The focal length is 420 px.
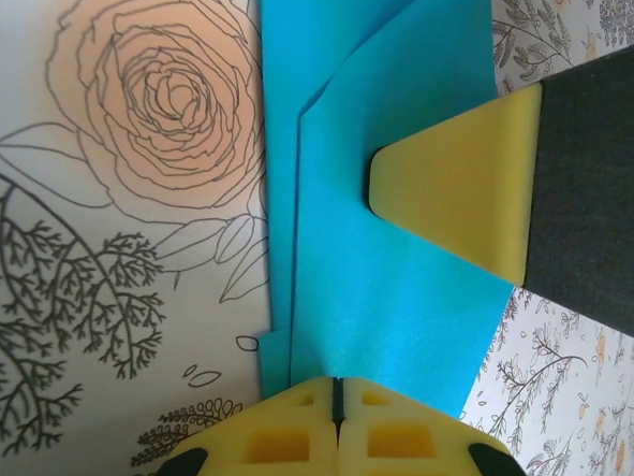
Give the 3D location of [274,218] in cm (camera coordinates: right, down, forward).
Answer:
(-0.9, -0.4, 8.4)

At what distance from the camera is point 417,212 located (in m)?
0.088

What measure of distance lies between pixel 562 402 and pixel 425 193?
0.176 meters

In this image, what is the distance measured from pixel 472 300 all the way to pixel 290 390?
74 millimetres

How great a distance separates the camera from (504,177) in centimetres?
7.3

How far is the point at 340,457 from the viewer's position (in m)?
0.060

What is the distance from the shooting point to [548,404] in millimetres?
188

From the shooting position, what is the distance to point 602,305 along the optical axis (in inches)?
2.74

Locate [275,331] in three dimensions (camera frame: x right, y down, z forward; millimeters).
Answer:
(-9, 19, 86)

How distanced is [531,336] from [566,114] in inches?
5.13

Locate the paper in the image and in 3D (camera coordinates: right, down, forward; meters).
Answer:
[389,311], at (0.019, 0.019, 0.106)

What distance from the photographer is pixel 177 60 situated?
7.1 centimetres

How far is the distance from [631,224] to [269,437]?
70 mm

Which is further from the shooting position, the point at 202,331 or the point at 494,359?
the point at 494,359

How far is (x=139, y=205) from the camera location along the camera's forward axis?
0.224 feet

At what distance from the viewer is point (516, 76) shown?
0.153m

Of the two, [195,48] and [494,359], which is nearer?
[195,48]
